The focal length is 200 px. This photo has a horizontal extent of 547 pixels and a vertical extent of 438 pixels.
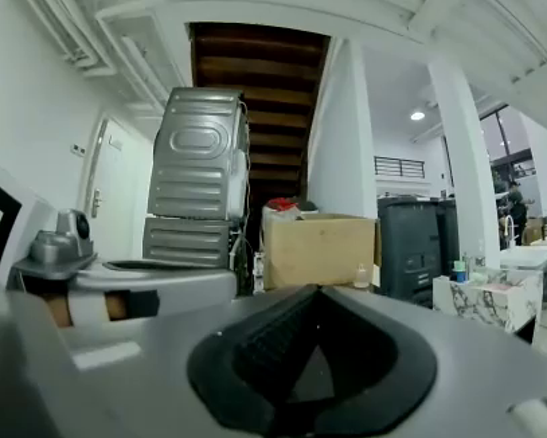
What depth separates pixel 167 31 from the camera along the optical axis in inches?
48.95

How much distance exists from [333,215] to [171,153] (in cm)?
110.3

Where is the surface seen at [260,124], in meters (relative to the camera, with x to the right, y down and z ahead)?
(-0.176, -1.025, 2.094)

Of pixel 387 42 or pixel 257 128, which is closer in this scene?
pixel 387 42

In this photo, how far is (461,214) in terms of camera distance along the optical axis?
3.644ft

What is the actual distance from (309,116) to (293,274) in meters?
1.774

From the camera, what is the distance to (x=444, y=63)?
1.029 metres

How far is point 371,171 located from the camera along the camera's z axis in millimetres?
1139

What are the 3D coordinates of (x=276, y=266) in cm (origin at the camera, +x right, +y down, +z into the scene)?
(0.9, 20.9, 90.1)

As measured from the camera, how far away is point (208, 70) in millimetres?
1637

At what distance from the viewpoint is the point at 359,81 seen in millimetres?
1175

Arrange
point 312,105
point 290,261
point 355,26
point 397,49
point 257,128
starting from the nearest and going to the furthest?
point 290,261
point 355,26
point 397,49
point 312,105
point 257,128

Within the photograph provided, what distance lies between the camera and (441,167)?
5.091 metres

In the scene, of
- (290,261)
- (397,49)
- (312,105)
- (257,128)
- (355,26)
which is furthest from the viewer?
(257,128)

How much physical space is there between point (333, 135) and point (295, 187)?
1327mm

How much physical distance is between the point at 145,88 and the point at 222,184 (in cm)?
194.0

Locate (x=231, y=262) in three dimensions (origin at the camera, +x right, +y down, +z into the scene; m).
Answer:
(-0.233, 0.243, 1.157)

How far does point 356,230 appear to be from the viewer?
0.906m

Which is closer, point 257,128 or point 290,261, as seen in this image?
point 290,261

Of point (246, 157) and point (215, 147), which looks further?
point (246, 157)

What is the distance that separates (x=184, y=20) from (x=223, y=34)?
36.5 cm

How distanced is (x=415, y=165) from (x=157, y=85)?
23.466 ft

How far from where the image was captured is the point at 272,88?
6.045 ft
